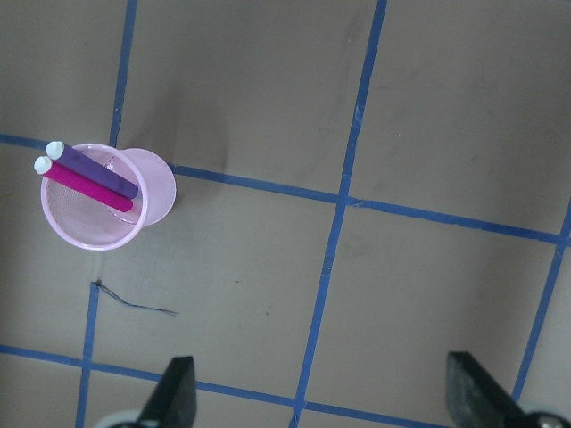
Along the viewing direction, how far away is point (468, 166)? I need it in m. 0.426
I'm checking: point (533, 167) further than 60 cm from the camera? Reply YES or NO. NO
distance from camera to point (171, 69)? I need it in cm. 41.9
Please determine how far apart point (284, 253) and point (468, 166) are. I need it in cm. 21.3
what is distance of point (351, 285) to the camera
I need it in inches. 17.6
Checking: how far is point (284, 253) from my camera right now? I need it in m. 0.444
